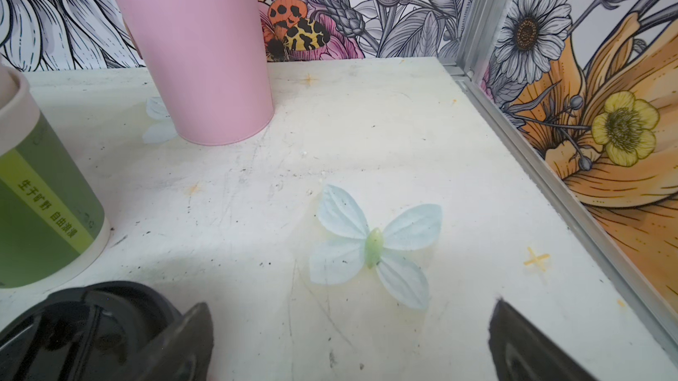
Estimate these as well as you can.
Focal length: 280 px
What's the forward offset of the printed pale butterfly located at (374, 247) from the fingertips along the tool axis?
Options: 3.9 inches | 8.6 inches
3.9 inches

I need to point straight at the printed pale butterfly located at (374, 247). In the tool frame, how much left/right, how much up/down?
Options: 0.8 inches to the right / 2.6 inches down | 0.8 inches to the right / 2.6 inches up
0.8 inches to the right / 2.6 inches down

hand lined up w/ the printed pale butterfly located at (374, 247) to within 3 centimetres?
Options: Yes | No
No

